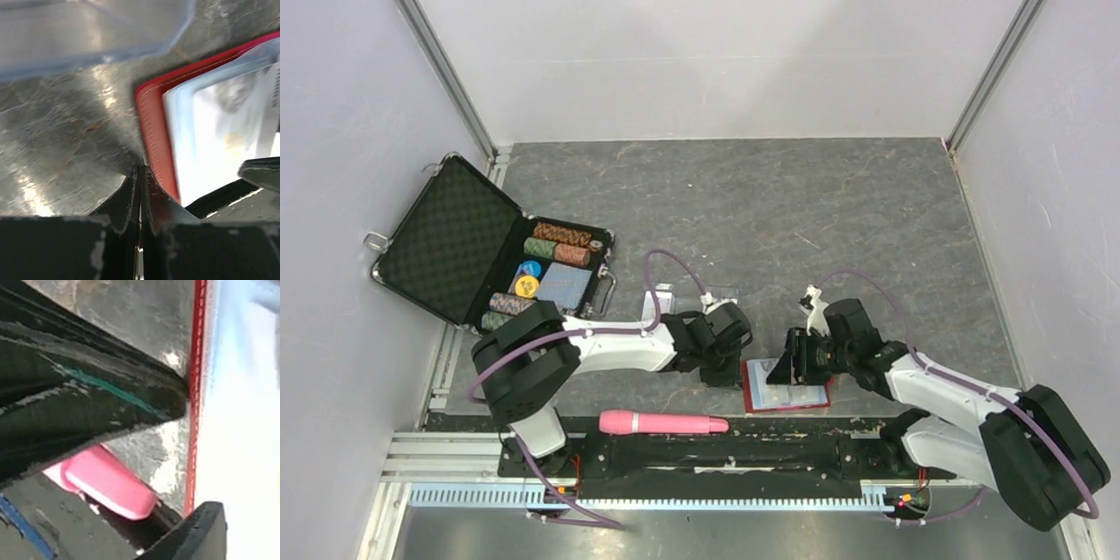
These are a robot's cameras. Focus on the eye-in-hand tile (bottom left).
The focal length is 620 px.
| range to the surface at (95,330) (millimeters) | 179 |
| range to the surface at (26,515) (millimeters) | 351 |
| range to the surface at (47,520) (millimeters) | 330 |
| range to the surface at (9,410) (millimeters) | 174 |
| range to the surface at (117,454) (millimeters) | 252 |
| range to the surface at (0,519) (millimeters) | 373 |
